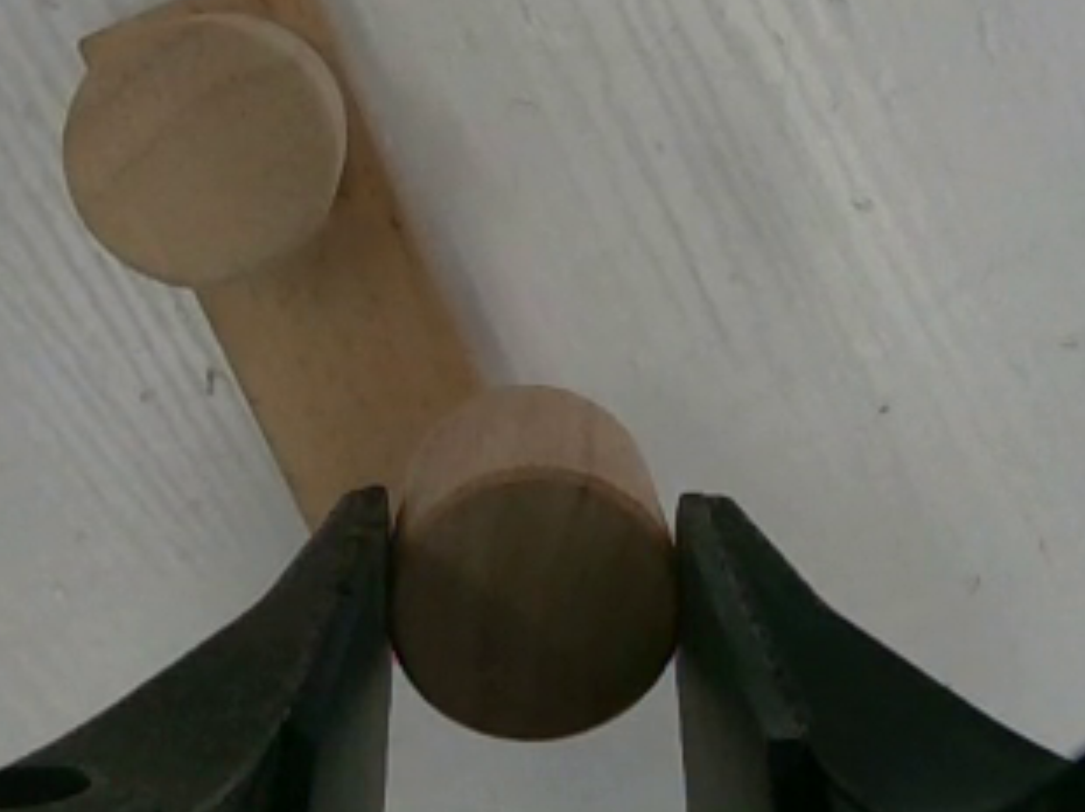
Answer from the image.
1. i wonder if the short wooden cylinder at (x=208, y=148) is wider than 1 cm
Yes.
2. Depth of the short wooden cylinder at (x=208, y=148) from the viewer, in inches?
5.7 in.
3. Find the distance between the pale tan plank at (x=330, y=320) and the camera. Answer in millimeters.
180 mm.
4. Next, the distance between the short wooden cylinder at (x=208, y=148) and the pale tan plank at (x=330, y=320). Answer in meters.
0.040 m.
